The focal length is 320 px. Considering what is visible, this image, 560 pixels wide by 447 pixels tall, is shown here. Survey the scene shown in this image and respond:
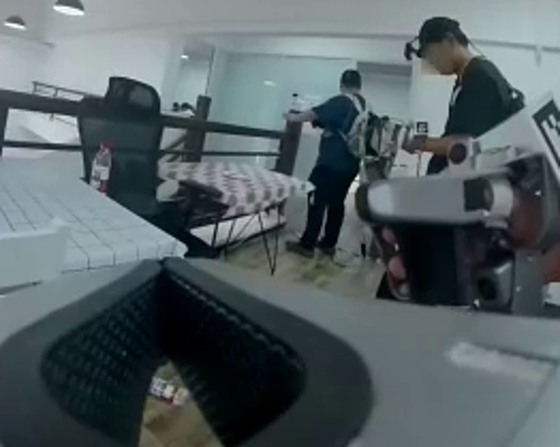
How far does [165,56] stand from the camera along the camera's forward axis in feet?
12.725

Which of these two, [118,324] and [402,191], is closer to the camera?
[118,324]

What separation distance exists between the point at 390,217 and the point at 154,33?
482.7 cm

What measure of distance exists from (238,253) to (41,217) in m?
2.184

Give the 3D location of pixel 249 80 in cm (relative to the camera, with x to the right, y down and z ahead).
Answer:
(-34.4, -195.1, 425.1)

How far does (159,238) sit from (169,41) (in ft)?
13.470

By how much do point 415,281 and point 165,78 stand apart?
4.516 metres

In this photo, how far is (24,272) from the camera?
18.66 inches

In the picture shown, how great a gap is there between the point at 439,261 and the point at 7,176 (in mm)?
1113

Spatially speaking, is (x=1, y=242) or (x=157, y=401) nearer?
(x=1, y=242)

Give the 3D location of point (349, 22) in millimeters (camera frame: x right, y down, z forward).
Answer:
(851, -1968, 3055)

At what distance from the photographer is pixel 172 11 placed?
144.99 inches

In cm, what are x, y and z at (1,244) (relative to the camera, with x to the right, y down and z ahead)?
(-41.5, 6.7, 39.5)

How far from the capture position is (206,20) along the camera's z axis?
3554mm

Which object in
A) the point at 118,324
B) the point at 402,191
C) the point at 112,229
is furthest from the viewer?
the point at 112,229

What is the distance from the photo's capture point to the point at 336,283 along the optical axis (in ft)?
9.094

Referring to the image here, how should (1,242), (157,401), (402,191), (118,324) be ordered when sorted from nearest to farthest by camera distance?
1. (118,324)
2. (402,191)
3. (1,242)
4. (157,401)

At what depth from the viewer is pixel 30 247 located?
44.8cm

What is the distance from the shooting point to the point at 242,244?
301.5 cm

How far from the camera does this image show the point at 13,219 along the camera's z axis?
602mm

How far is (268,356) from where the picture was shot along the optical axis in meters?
0.084

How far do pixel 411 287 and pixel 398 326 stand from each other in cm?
17.9
